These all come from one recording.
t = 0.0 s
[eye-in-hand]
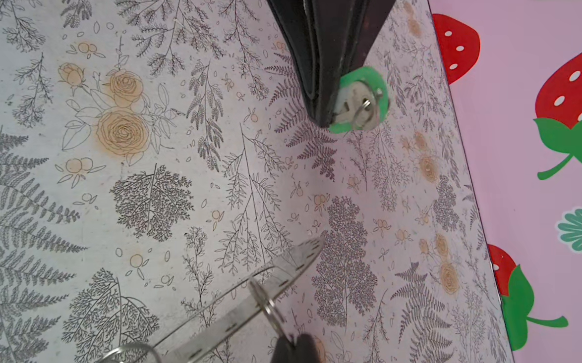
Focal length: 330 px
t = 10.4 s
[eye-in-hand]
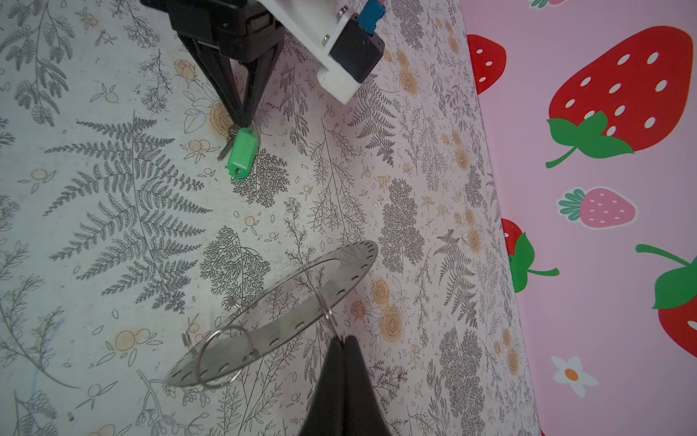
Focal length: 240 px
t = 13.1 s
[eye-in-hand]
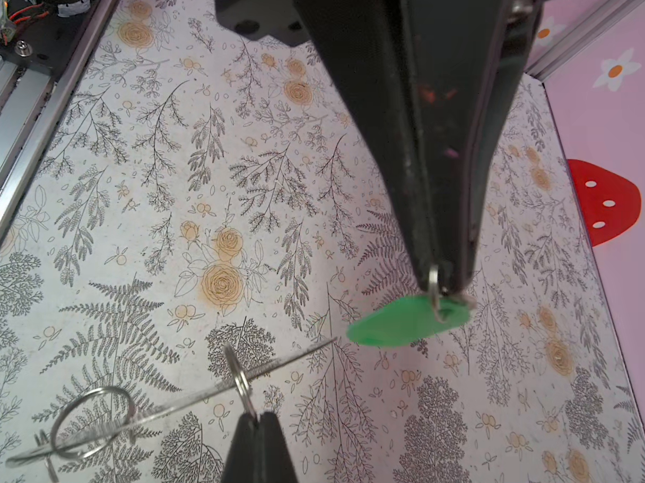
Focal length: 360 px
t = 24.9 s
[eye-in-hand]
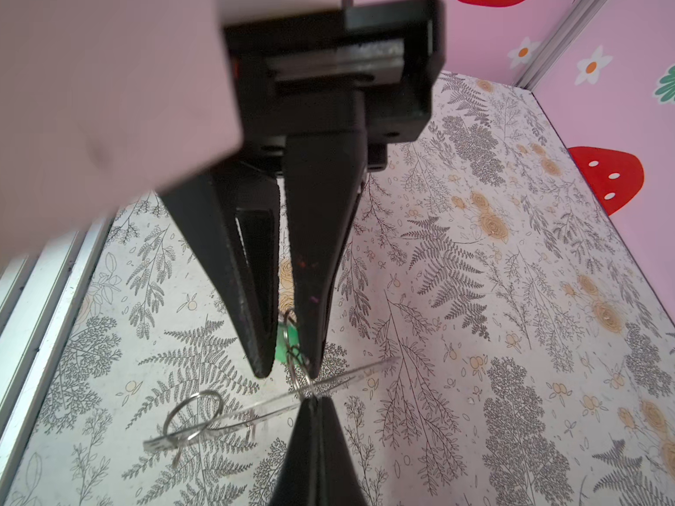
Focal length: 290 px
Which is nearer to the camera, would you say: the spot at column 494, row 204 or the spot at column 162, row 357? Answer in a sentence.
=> Of the two, the spot at column 494, row 204 and the spot at column 162, row 357, the one nearest the camera is the spot at column 162, row 357.
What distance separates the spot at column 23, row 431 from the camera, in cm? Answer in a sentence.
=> The distance between the lens and the spot at column 23, row 431 is 19.5 centimeters.
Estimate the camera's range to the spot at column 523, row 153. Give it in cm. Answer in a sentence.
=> By my estimate, the spot at column 523, row 153 is 54.2 centimeters from the camera.
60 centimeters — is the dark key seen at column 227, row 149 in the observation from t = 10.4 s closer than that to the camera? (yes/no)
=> Yes.
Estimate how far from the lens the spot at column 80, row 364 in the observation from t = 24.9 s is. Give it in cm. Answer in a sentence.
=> Relative to the camera, the spot at column 80, row 364 in the observation from t = 24.9 s sits at a depth of 22.1 centimeters.
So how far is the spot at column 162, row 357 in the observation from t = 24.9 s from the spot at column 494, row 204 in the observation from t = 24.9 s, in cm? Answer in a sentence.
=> The spot at column 494, row 204 in the observation from t = 24.9 s lies at a distance from the spot at column 162, row 357 in the observation from t = 24.9 s of about 46.1 centimeters.
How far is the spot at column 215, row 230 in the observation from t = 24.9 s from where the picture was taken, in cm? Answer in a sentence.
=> The depth of the spot at column 215, row 230 in the observation from t = 24.9 s is 8.5 centimeters.
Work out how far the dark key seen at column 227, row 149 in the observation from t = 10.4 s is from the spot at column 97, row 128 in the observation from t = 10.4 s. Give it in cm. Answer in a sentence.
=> The 3D distance between the dark key seen at column 227, row 149 in the observation from t = 10.4 s and the spot at column 97, row 128 in the observation from t = 10.4 s comes to 9.3 centimeters.
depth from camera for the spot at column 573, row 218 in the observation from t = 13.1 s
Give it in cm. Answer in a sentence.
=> The camera sees the spot at column 573, row 218 in the observation from t = 13.1 s at a depth of 61.2 centimeters.
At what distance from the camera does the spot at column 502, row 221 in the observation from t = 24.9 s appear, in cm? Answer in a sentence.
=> From where the picture was taken, the spot at column 502, row 221 in the observation from t = 24.9 s is about 44.0 centimeters away.
